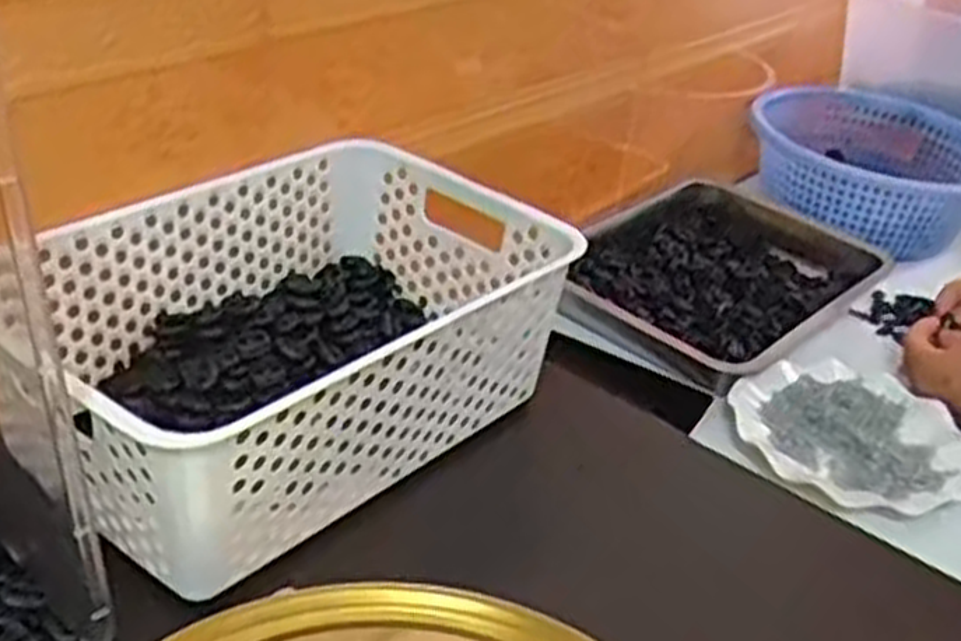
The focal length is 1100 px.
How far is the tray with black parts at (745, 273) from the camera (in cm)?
105.5
